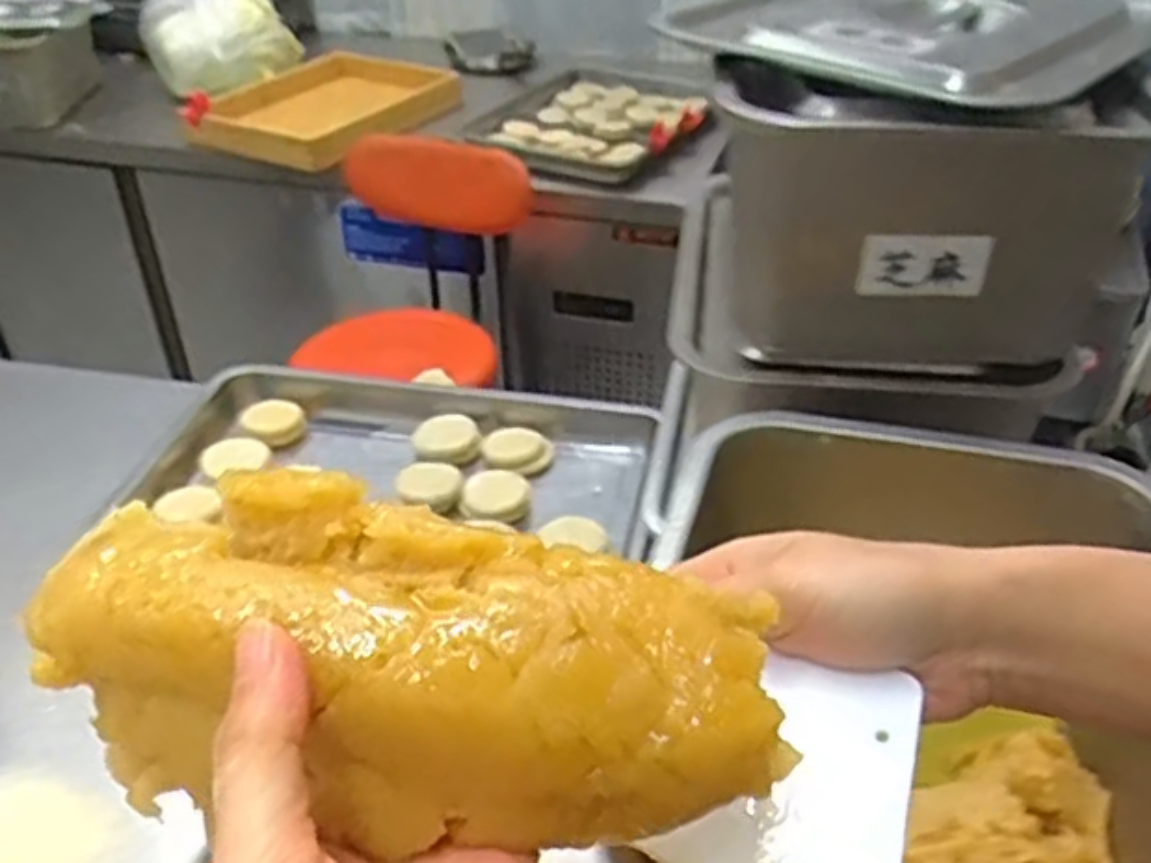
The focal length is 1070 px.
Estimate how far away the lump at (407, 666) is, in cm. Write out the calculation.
Opposite edges: (30, 601), (793, 750)
Real span ~ 18.4 cm
Span in the image = sqrt((793 - 30)**2 + (750 - 601)**2) = 777 px
Depth = focal length * real span / span in the image = 1070 * 18.4 / 777 = 25.3 cm
